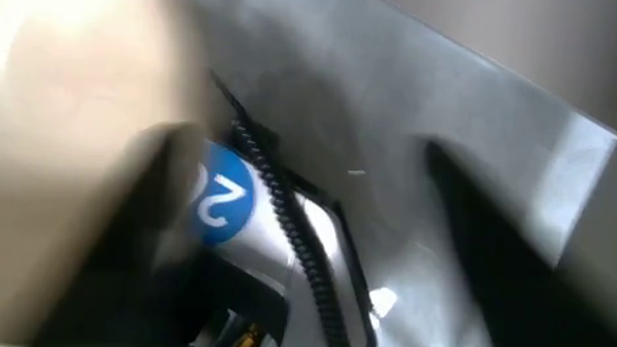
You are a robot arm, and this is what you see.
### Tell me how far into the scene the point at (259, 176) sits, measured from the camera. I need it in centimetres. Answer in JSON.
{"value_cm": 39.2}

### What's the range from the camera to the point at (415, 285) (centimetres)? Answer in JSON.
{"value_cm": 64.5}

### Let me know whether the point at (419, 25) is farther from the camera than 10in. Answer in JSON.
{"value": true}

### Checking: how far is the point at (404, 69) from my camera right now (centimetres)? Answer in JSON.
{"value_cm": 58.3}

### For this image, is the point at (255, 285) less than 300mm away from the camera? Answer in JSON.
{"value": false}

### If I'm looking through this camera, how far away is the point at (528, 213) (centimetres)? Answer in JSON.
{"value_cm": 61.6}

